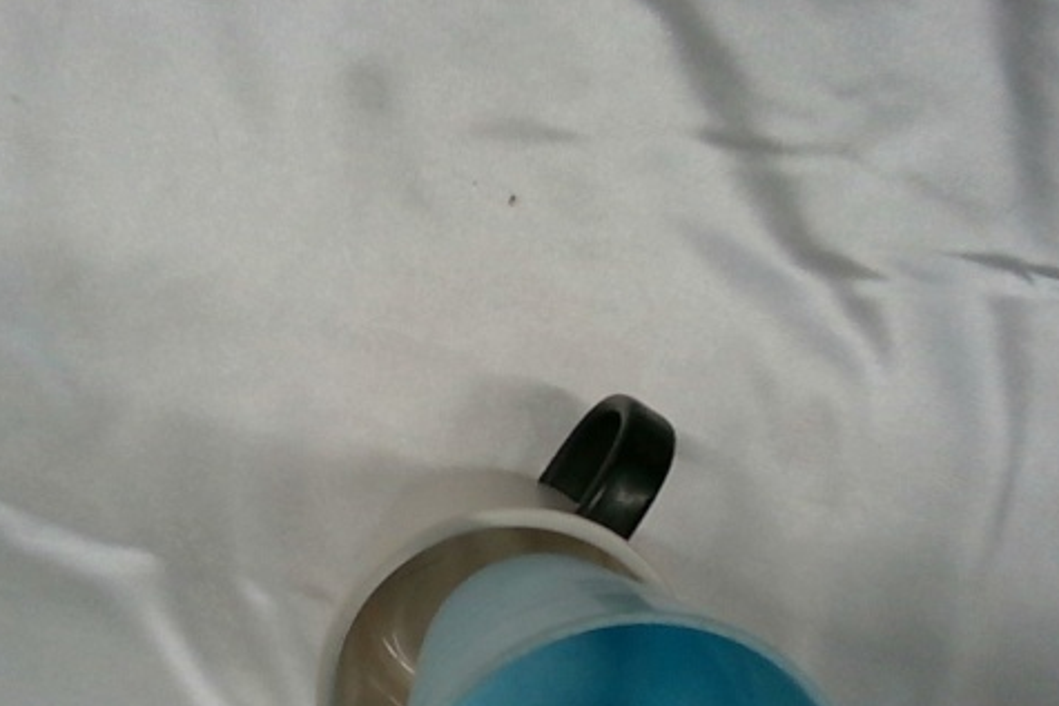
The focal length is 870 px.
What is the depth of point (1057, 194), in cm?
28.1
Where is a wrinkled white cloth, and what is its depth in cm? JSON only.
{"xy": [161, 243], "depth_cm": 27.2}
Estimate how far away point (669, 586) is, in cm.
29.6
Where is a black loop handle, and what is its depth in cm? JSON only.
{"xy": [611, 466], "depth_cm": 22.5}
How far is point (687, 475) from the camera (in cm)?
29.0
